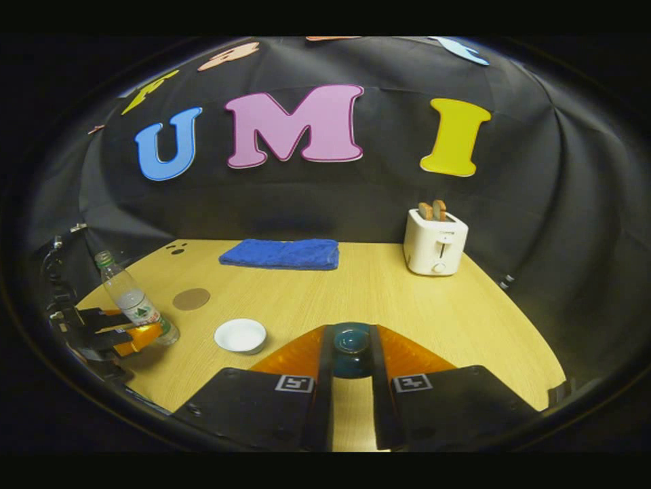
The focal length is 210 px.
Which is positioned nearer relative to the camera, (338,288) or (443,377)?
(443,377)

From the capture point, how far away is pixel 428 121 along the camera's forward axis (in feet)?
1.269

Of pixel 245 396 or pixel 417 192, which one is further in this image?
pixel 417 192

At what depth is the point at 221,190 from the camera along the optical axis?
23.82 inches

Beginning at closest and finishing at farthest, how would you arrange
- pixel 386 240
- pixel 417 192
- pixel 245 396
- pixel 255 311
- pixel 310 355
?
pixel 245 396, pixel 310 355, pixel 255 311, pixel 417 192, pixel 386 240

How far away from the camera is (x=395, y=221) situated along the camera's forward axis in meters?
0.621

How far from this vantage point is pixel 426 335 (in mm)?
284

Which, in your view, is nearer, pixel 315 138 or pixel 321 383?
pixel 321 383

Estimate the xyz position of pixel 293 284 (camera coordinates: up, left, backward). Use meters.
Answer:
(-0.106, 0.075, -0.472)

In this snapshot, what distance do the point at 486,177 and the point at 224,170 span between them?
832 mm

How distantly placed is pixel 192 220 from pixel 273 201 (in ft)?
1.313

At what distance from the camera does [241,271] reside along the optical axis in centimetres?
54.5

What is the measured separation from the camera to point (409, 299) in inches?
15.36

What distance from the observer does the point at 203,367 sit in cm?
22.1

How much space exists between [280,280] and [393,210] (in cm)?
39.8

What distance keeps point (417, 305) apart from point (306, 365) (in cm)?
34.8

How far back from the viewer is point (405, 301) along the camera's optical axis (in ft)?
1.254

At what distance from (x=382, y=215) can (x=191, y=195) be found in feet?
2.292

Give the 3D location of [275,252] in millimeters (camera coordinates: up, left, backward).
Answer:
(-27, 154, -620)

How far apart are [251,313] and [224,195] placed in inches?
18.51

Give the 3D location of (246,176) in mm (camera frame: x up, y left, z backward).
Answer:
(240, 250, -567)

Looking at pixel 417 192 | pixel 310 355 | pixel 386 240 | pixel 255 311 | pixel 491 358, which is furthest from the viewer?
pixel 386 240

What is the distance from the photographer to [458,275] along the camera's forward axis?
0.457 m
